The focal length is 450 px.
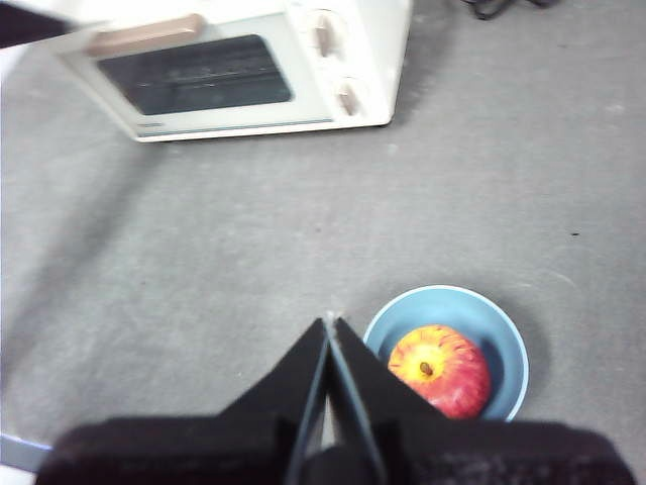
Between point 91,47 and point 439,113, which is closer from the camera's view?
point 91,47

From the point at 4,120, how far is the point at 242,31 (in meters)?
0.64

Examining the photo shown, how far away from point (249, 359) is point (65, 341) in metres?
0.24

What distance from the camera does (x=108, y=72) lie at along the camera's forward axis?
1.686ft

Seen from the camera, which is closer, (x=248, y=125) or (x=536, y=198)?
(x=536, y=198)

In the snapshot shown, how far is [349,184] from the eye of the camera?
512 millimetres

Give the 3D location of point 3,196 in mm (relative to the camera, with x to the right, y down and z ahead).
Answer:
(-504, -68, 701)

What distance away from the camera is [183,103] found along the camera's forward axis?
544mm

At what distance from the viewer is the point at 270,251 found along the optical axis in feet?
1.64

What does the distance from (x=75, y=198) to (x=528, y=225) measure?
589mm

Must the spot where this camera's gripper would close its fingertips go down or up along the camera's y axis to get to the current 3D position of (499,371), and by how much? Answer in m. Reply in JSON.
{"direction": "down", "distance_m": 0.073}

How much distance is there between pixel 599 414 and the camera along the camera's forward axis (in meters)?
0.33

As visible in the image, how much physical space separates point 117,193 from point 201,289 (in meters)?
0.23

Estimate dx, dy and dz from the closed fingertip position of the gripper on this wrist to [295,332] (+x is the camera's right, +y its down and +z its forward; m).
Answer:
(-0.035, 0.063, 0.307)

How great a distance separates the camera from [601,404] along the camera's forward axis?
33.7 centimetres

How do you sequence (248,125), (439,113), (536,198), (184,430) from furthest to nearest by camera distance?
(248,125)
(439,113)
(536,198)
(184,430)

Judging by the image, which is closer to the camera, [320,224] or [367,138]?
[320,224]

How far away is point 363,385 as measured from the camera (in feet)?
0.29

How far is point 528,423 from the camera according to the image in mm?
59

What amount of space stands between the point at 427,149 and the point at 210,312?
295 millimetres

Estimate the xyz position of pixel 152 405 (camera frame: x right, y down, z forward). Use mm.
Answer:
(-174, 161, 447)

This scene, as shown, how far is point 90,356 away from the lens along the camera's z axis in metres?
0.50

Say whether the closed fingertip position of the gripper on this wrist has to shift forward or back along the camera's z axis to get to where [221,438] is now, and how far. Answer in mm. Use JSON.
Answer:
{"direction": "back", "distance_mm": 79}

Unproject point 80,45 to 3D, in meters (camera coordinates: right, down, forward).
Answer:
(-0.264, -0.206, 0.481)

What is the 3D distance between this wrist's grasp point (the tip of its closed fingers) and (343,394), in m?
0.04

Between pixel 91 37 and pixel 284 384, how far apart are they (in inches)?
19.88

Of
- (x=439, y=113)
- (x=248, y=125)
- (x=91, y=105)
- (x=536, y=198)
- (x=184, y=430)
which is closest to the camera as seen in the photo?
(x=184, y=430)
